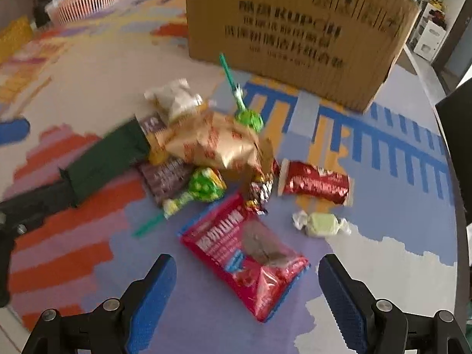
### The box at pixel [322, 28] — depth?
175 mm

### i need the depth for the red packet at pixel [230, 239]
151 mm

### Measure the red packet at pixel [230, 239] for me, longest side.
77 mm

